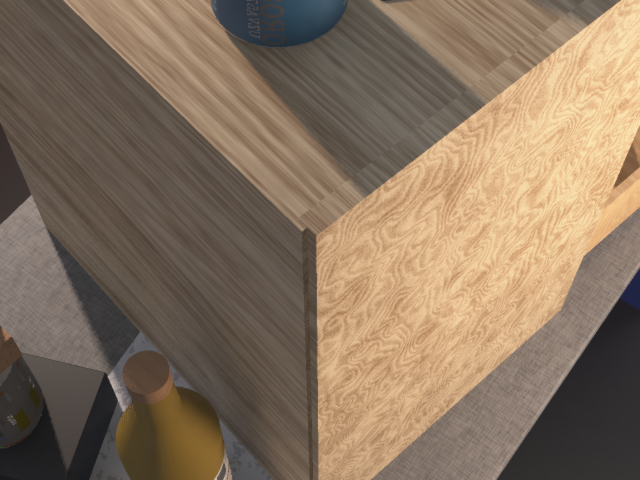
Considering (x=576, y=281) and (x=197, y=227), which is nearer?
(x=197, y=227)

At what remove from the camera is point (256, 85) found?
1.822 ft

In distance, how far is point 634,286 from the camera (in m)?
1.726

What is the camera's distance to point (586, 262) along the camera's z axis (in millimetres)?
1073

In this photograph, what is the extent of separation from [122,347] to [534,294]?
15.29 inches

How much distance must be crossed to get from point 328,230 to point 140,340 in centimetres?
55.0

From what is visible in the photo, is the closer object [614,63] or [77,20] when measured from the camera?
[77,20]

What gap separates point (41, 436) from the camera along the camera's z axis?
91.1 cm

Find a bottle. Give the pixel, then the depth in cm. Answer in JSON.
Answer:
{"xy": [167, 427], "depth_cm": 73.3}

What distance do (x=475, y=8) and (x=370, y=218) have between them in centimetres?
13.3

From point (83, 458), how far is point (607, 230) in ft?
1.762

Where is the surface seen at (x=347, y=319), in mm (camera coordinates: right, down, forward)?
(16, 46, 623)

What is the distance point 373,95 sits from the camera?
55.2 centimetres

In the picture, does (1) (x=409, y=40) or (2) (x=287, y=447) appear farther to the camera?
(2) (x=287, y=447)

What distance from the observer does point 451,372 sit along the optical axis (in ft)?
2.955

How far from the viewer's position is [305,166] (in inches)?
20.88

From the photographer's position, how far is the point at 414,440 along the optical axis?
981mm

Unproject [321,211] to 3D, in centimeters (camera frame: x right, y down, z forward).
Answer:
(0.1, -1.4, 51.7)
